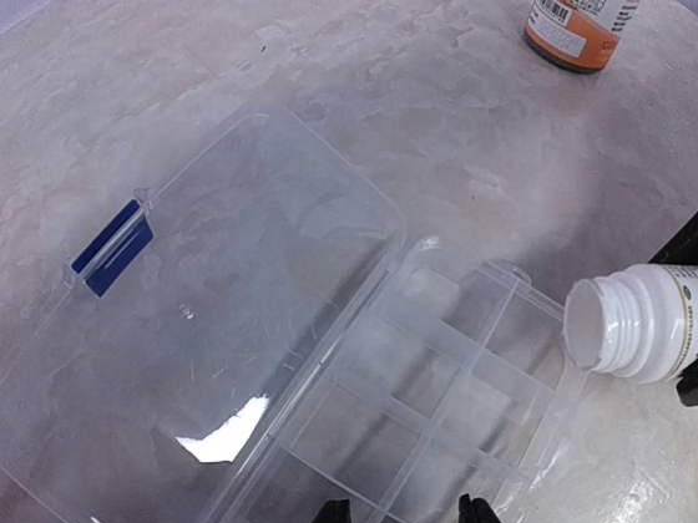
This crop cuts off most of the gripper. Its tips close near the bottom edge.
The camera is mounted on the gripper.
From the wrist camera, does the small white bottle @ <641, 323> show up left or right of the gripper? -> Should be right.
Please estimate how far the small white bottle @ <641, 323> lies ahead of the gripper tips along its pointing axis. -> 0.023m ahead.
